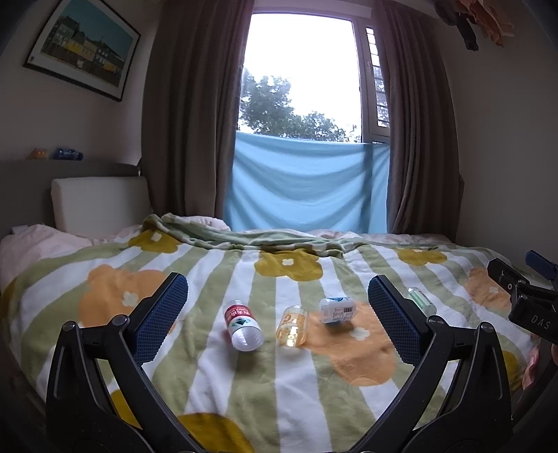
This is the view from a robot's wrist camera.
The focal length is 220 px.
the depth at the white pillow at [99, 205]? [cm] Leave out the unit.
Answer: 69.0
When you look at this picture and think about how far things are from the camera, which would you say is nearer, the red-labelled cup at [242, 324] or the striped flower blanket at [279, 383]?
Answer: striped flower blanket
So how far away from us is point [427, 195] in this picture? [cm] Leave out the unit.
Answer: 118.0
